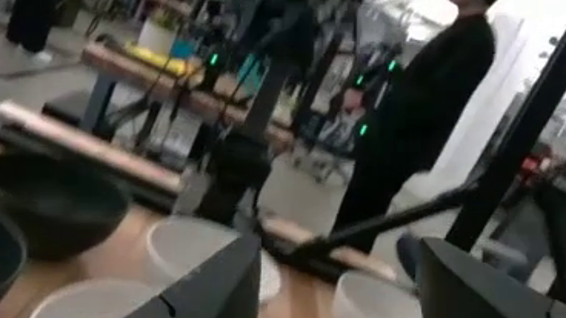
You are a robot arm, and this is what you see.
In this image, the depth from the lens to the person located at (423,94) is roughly 1.690 m.
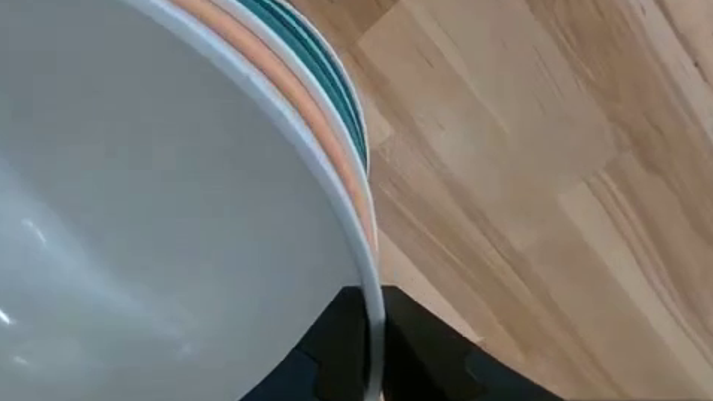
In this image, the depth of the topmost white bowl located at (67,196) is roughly 0.127 m.
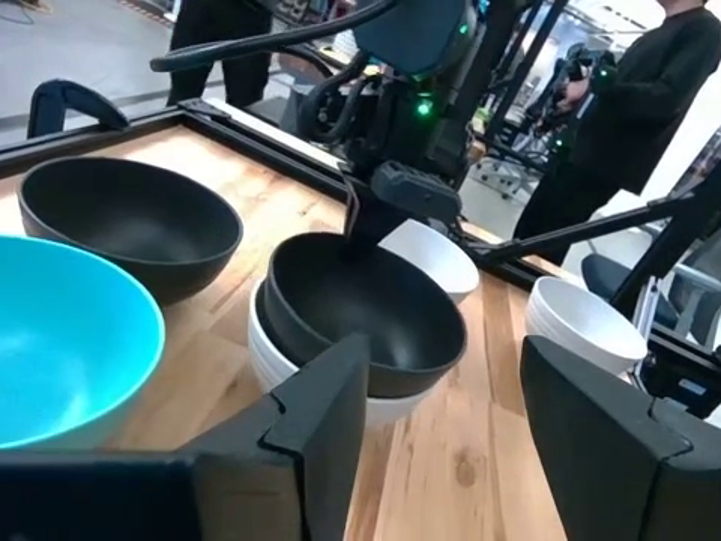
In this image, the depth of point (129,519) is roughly 0.037 m.
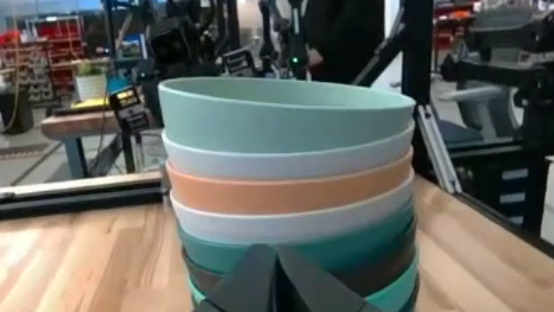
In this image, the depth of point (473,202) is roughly 0.658 m.
